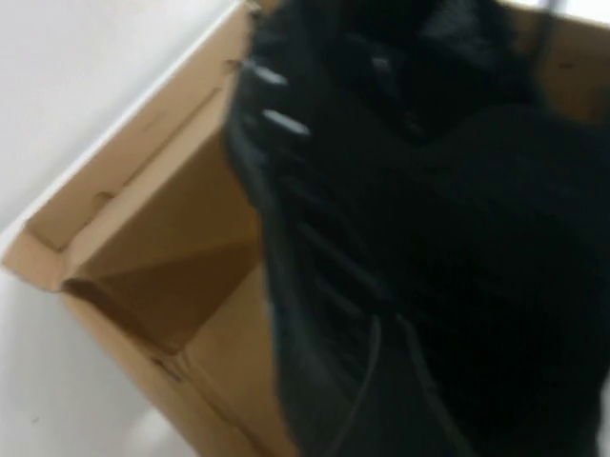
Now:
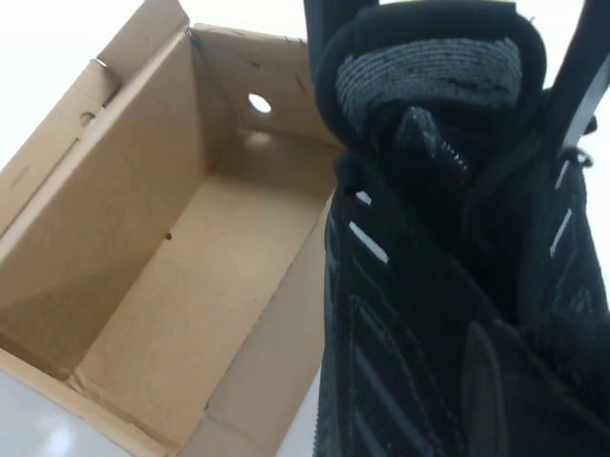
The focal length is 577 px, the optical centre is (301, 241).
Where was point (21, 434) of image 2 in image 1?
[120, 403]
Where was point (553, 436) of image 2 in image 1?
on the gripper
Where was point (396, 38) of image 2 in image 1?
out of view
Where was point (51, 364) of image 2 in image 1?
[162, 337]
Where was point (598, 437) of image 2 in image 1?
on the gripper
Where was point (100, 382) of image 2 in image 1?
[209, 366]
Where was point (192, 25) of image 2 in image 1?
out of view
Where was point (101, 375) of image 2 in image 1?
[211, 359]
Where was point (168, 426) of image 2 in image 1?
[275, 438]
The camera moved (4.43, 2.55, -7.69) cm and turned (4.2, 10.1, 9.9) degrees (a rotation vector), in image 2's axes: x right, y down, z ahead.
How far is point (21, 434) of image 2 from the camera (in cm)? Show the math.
In image 1: (120, 403)
Lens distortion: small
Without the rotation = (120, 403) rotated by (-4.2, -10.1, -9.9) degrees = (33, 504)
Shift in y = 504 - 434 = 70 px
Pixels from centre = 504 - 241 = 263 px
Depth = (focal length * move down - pixels from centre * move ahead) / shift = (577 * 2.55 - 263 * (-7.69)) / 70 = (1471.35 - (-2022.47)) / 70 = 3493.82 / 70 = 49.9 cm
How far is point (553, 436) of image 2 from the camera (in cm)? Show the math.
In image 1: it moves with the camera, so can't triangulate
Estimated depth: about 7.3 cm
